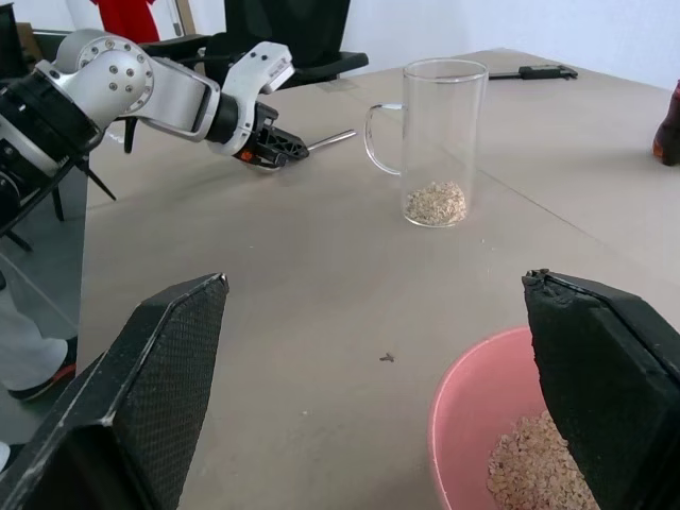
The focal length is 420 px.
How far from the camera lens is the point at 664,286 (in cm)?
28.4

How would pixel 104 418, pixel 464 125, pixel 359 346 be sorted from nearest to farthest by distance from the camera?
1. pixel 104 418
2. pixel 359 346
3. pixel 464 125

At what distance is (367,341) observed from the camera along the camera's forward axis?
0.890ft

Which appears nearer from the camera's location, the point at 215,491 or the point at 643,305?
the point at 643,305

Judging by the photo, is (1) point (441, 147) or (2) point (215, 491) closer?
(2) point (215, 491)

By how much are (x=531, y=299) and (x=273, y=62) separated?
38.1 cm

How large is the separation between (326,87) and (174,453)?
2.422ft

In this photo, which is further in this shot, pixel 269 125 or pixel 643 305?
pixel 269 125

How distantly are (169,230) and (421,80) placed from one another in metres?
0.256

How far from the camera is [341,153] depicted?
0.498 meters

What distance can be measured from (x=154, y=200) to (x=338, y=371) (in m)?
0.297

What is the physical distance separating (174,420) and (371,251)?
0.285 metres

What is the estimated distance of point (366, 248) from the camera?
35.0 cm

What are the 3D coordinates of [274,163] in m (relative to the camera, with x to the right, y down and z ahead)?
(-0.065, -0.100, 0.455)

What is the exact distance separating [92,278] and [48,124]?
121 mm

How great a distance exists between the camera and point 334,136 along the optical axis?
1.750 feet

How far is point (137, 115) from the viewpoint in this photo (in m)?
0.348

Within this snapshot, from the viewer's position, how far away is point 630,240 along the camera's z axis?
32.7 centimetres

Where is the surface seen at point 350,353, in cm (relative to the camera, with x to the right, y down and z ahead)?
(0.9, 6.2, 26.5)

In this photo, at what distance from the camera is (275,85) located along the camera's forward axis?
1.374 feet

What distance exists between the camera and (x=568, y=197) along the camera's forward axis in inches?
15.24

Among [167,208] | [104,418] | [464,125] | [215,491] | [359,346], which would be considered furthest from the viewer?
[167,208]

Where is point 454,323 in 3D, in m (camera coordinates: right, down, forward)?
(0.078, 0.045, 0.277)
